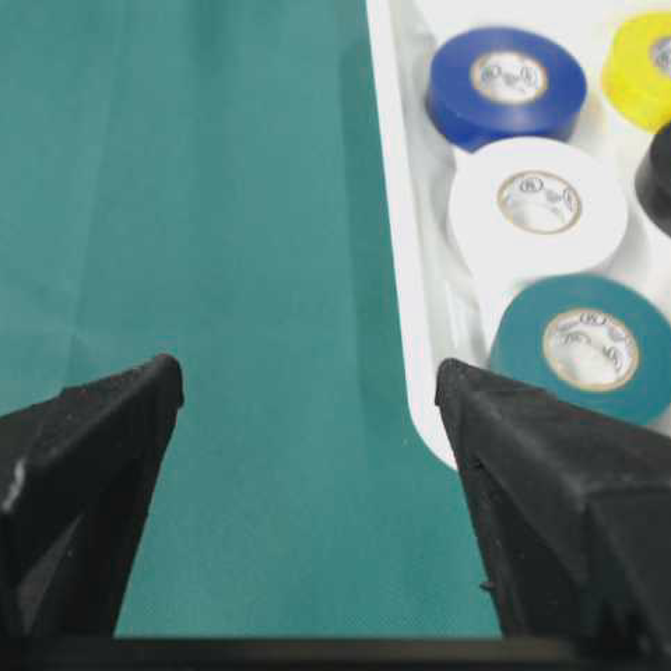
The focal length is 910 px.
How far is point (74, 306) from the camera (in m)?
0.375
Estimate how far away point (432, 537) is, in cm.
32.9
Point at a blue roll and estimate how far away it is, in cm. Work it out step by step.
Location: (503, 83)
Endpoints: (429, 96), (584, 75)
Apparent size = √((584 - 429)² + (96 - 75)²) = 156 px
Real size ≈ 7.6 cm
Depth = focal length × real size / apparent size = 910 × 7.6 / 156 = 44.3 cm
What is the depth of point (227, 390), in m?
0.358
